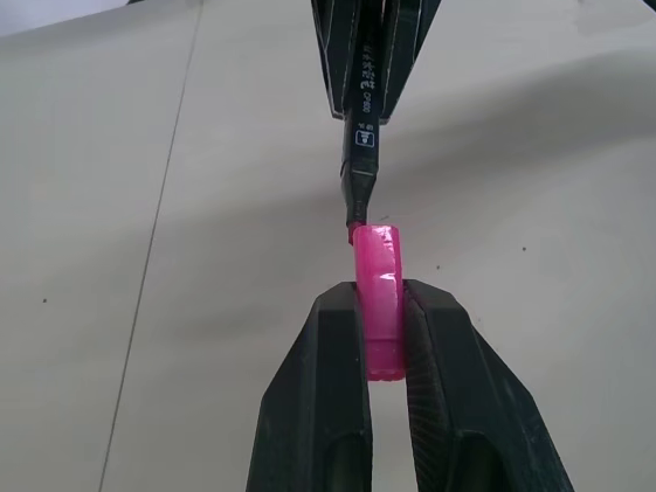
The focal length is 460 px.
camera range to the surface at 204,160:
32.7 cm.
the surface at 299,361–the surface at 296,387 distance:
0.5 cm.
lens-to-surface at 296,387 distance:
6.7 cm.
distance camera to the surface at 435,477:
6.3 cm.
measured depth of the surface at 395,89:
12.1 cm.
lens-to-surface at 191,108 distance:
37.7 cm.
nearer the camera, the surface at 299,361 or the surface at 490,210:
The surface at 299,361.
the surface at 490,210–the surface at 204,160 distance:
19.7 cm.
